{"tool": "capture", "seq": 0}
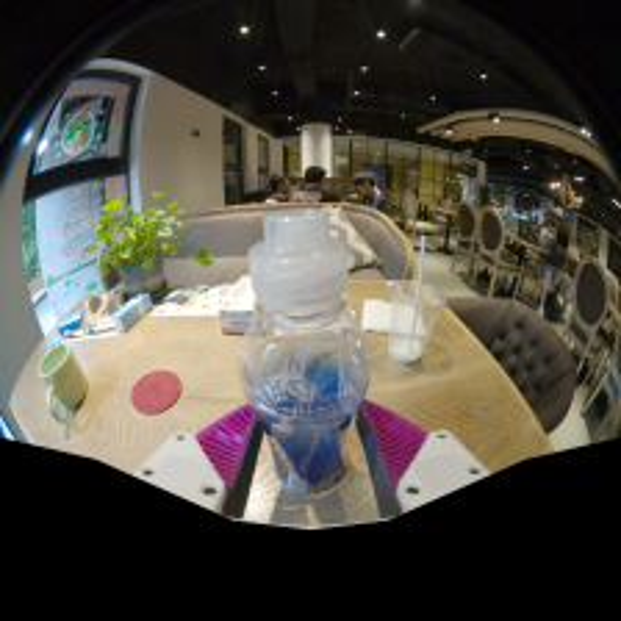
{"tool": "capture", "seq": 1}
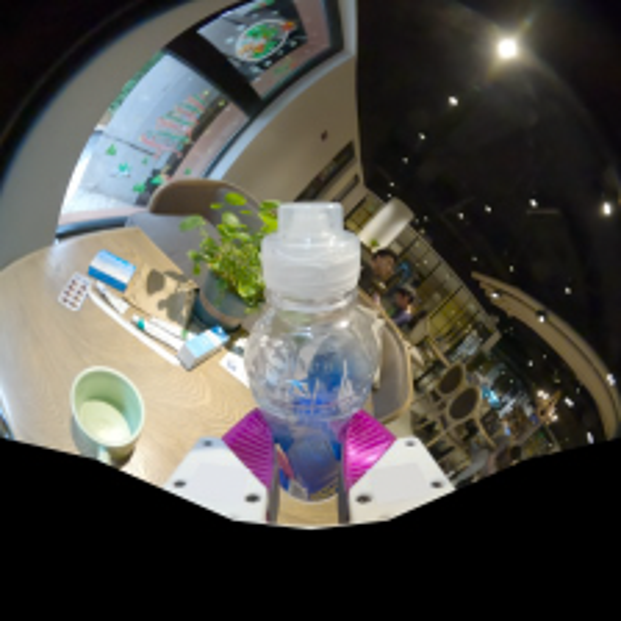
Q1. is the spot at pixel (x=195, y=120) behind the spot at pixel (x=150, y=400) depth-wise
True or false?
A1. True.

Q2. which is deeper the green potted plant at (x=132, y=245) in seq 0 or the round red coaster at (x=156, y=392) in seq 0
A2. The green potted plant.

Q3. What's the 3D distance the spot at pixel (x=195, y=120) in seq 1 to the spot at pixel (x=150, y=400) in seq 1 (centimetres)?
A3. 146.0 centimeters.

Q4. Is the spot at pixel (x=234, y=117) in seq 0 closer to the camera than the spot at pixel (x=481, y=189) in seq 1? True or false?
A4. False.

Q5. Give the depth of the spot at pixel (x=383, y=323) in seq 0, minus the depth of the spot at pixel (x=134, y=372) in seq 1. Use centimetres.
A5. 16.4 centimeters.

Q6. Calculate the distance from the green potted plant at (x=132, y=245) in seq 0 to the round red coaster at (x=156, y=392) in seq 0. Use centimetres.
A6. 36.9 centimeters.

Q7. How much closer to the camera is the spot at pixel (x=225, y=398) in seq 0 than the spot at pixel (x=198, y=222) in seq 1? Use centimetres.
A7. 10.1 centimeters.

